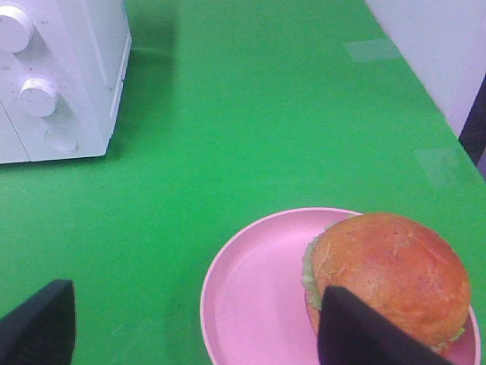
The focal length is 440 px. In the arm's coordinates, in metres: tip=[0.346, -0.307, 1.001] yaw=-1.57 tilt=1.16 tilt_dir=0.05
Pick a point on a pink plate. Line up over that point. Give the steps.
Pink plate: at (263, 312)
Spot straight below the gripper: below the image
Offset right in the image ~ 0.037 m
Offset up in the image ~ 0.138 m
Image right, in the arm's axes = (cos(yaw), sin(yaw)) = (cos(-1.57), sin(-1.57)) = (0.001, -1.000)
Image up, in the arm's axes = (-sin(yaw), cos(yaw)) = (1.000, 0.001)
Move = offset right * image right + offset up * image up = 0.037 * (0.001, -1.000) + 0.138 * (1.000, 0.001) = (0.138, -0.037) m
Goal = tip + move = (0.346, -0.307) + (0.138, -0.037) = (0.484, -0.344) m
Length of the move = sqrt(0.138**2 + (-0.037)**2) = 0.143 m
Lined up before moving (within 0.02 m)? 0.143 >= 0.02, so no
